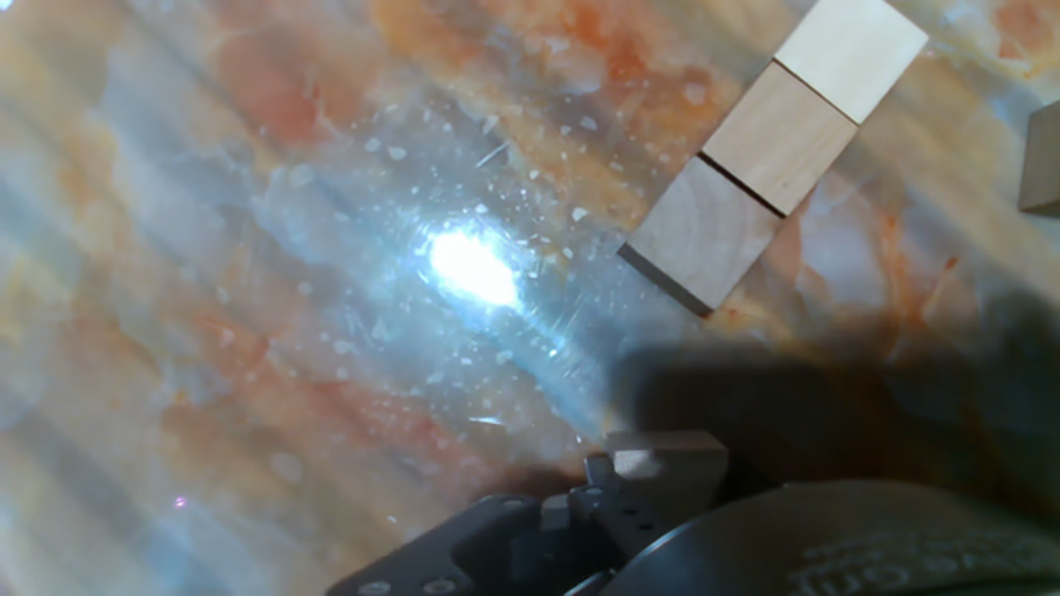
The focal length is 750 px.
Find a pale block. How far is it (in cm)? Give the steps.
Position in the image: (698, 242)
Endpoints: (657, 204), (744, 271)
Apparent size = √((744 − 657)² + (271 − 204)²) = 110 px
True size ≈ 2.9 cm
Depth = focal length × true size / apparent size = 750 × 2.9 / 110 = 19.8 cm
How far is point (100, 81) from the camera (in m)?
0.230
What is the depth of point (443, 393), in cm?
22.7
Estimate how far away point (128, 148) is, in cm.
22.9
